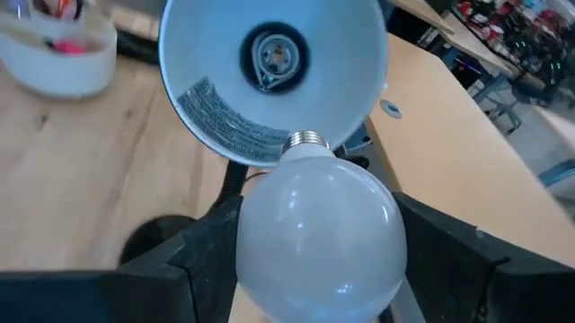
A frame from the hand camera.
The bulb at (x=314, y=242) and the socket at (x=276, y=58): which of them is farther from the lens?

socket

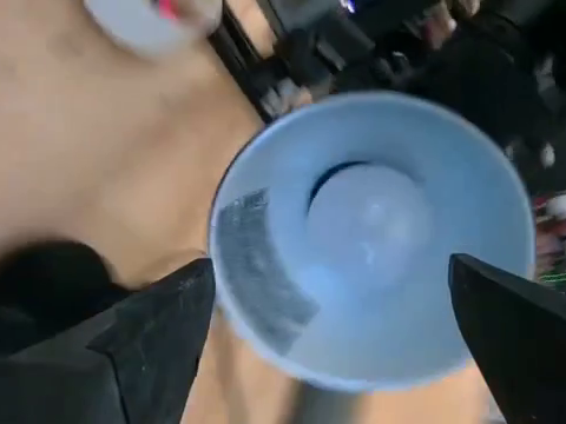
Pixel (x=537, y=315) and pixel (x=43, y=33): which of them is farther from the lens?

pixel (x=43, y=33)

